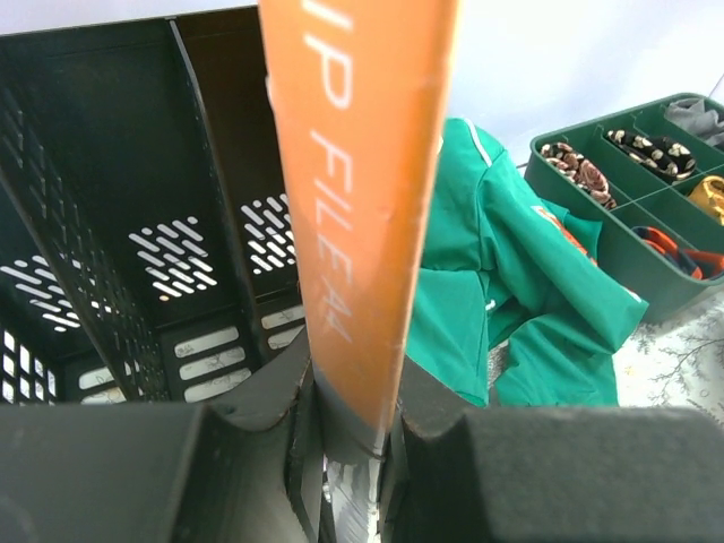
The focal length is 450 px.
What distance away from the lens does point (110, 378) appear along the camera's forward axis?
38.2 cm

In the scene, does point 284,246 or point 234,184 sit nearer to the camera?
point 234,184

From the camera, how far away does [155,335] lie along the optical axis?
0.384 m

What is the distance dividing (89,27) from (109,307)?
15.9 cm

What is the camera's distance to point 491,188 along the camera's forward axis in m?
0.365

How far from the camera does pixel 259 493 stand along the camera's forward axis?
5.2 centimetres

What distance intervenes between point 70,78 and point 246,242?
162mm

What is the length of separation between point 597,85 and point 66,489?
694 millimetres

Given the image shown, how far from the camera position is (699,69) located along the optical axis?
64.5cm

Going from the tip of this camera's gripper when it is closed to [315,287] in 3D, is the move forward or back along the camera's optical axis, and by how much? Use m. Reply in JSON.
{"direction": "back", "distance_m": 0.075}

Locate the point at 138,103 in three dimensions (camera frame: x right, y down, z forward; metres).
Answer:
(-0.117, -0.094, 0.241)

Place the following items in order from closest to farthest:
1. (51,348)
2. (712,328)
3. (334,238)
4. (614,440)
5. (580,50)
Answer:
(614,440) < (334,238) < (51,348) < (712,328) < (580,50)

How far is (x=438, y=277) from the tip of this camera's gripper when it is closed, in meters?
0.227

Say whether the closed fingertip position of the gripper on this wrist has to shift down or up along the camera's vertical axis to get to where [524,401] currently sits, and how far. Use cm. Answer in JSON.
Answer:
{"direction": "down", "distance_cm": 8.3}

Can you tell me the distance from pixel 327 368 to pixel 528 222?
31.8cm

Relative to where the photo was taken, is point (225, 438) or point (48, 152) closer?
point (225, 438)

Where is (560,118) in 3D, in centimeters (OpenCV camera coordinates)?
(27.9, -21.1, 59.1)

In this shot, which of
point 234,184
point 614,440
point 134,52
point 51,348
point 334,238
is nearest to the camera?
point 614,440

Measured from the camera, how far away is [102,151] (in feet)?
0.830

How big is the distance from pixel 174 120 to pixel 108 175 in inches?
2.16

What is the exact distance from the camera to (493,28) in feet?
1.441

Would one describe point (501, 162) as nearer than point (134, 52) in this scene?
No

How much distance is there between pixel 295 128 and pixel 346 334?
3.5 centimetres

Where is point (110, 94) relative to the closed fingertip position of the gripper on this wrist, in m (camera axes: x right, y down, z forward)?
(-0.127, -0.114, 0.083)

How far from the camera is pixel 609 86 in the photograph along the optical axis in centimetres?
58.7

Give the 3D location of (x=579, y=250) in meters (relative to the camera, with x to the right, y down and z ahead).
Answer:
(0.189, -0.021, 0.367)

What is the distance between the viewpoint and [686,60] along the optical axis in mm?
615
